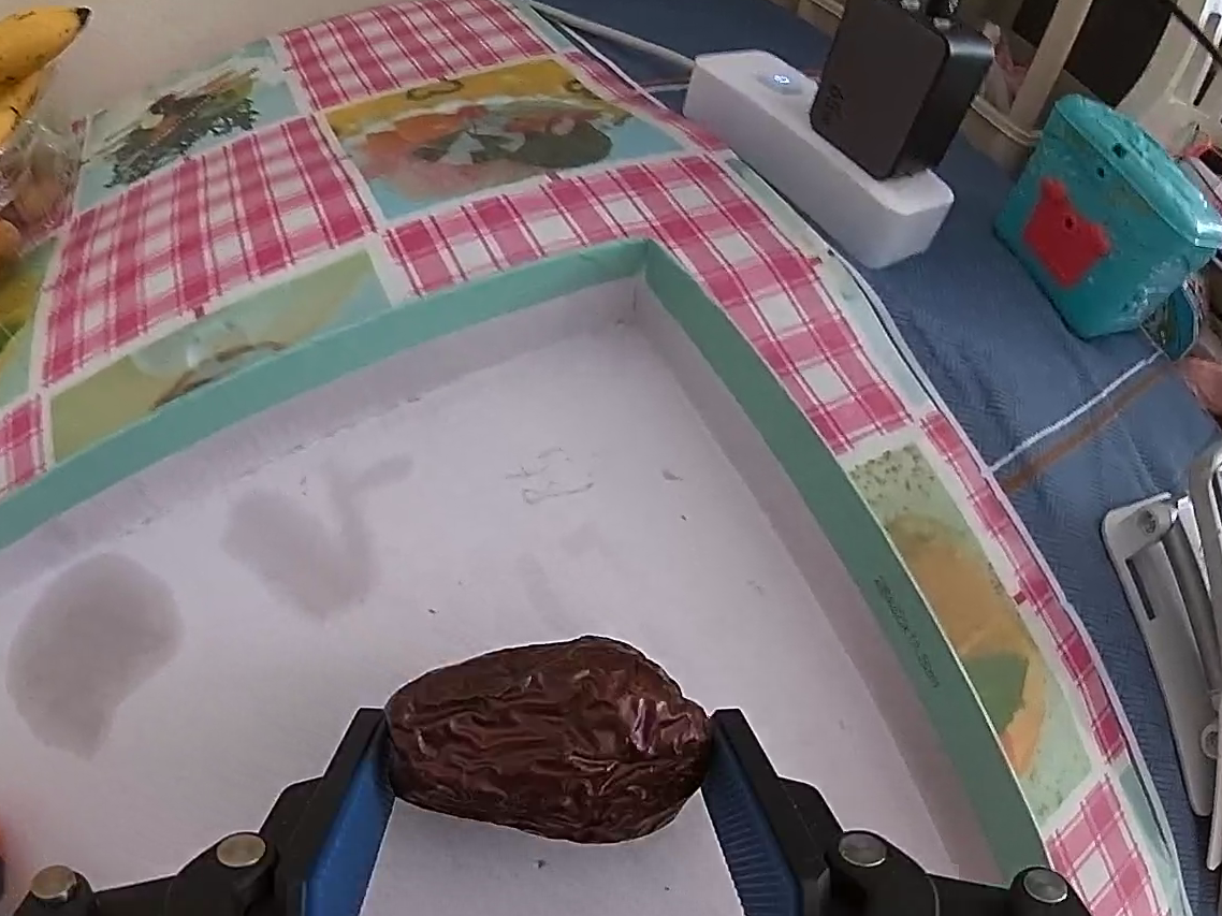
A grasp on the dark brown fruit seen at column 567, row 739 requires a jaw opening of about 3.2 centimeters.
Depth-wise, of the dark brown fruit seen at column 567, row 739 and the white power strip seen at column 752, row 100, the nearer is the dark brown fruit.
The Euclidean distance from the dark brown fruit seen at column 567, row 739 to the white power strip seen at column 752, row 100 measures 23.8 centimeters.
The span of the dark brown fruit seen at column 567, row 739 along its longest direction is 5.2 centimeters.
